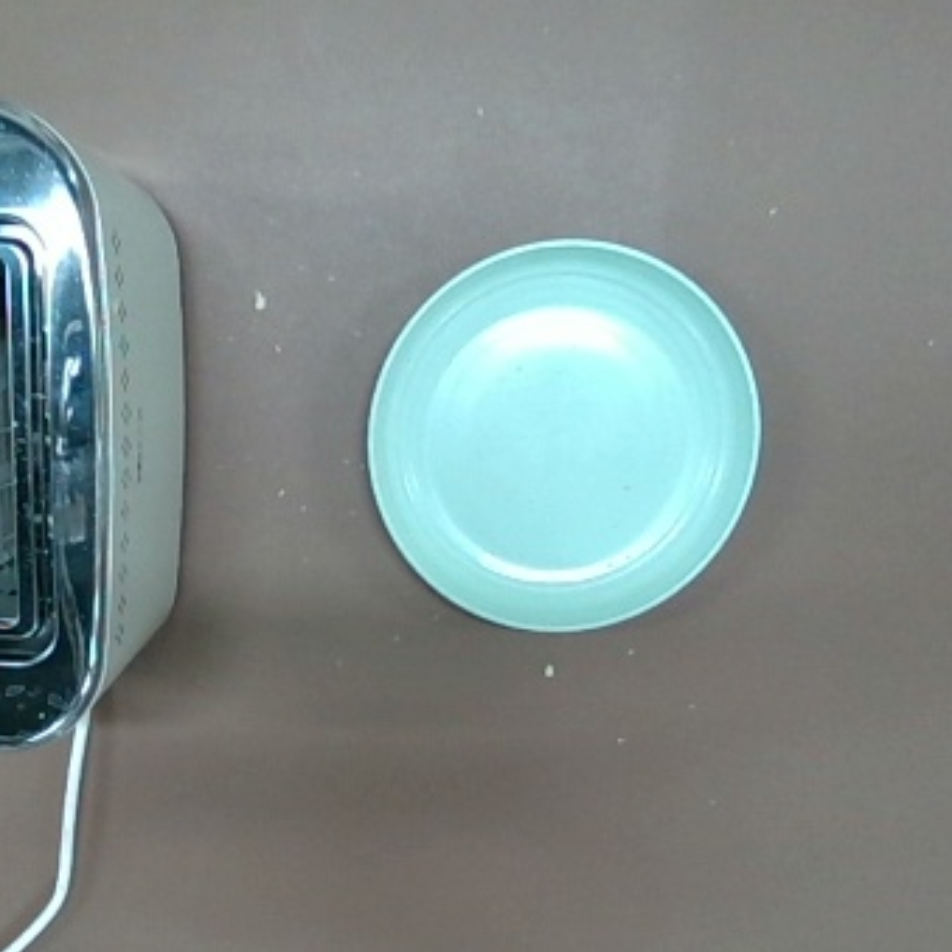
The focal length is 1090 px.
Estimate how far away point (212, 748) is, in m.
0.63
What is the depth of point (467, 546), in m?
0.59
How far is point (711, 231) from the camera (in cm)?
55.0
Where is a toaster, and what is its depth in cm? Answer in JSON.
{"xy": [18, 268], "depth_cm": 39.2}
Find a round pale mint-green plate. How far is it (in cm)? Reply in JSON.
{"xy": [565, 422], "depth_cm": 57.0}
